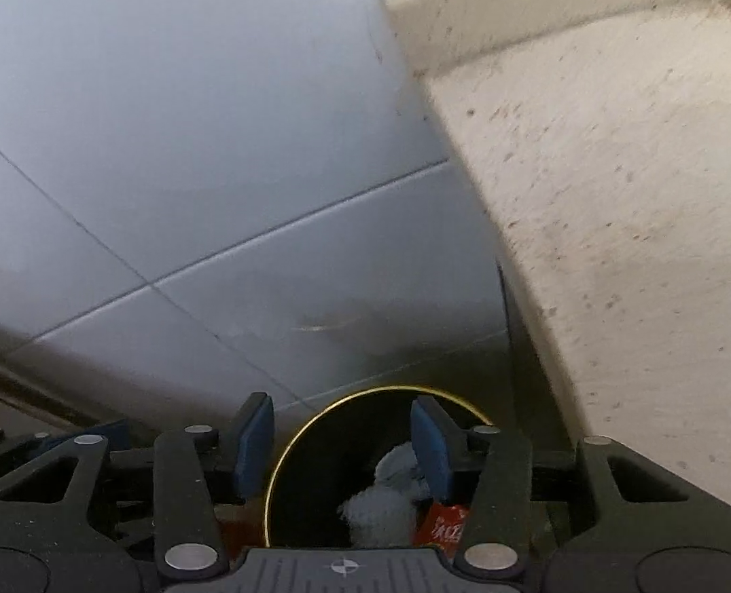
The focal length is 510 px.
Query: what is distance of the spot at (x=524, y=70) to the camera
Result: approximately 19.3 cm
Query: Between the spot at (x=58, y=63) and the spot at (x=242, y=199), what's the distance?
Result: approximately 12.7 cm
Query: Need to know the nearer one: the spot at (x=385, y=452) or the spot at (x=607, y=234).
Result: the spot at (x=607, y=234)
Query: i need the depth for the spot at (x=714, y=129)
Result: approximately 15.1 cm
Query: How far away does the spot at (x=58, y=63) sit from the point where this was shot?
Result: approximately 17.6 cm
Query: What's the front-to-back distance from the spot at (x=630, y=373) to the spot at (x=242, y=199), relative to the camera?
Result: approximately 14.8 cm
